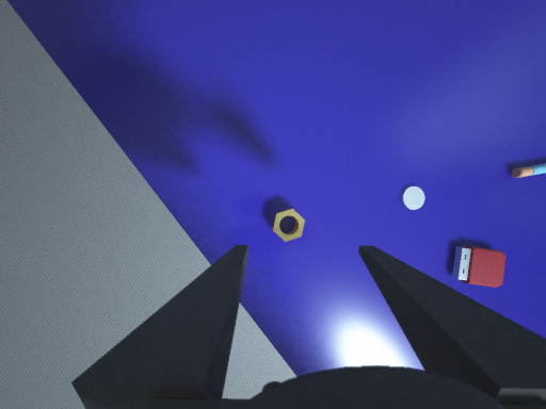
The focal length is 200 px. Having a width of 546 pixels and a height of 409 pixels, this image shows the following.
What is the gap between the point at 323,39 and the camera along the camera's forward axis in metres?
0.190

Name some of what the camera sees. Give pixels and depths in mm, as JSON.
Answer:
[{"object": "plug", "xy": [479, 265], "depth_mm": 191}, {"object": "coin", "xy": [413, 197], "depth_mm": 194}, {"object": "nut", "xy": [298, 229], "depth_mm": 171}]

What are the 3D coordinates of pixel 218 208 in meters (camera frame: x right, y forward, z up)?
(-0.050, 0.178, -0.003)

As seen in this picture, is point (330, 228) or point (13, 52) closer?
point (330, 228)

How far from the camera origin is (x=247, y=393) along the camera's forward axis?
3.173 ft

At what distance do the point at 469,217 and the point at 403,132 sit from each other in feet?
0.367

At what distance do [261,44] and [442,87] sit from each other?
187mm

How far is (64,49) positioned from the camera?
0.551ft

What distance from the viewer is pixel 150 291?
3.054 ft

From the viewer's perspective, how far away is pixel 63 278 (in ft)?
2.940

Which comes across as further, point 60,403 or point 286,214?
point 60,403

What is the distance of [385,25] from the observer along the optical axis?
0.642ft

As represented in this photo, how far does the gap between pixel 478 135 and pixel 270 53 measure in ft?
0.747

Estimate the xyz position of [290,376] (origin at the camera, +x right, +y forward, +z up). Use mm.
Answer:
(88, 988, -866)

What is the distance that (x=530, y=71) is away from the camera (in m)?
0.211

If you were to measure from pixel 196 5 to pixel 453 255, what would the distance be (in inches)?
13.55

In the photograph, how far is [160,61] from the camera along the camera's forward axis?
0.575 ft

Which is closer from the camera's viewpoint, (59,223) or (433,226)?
(433,226)
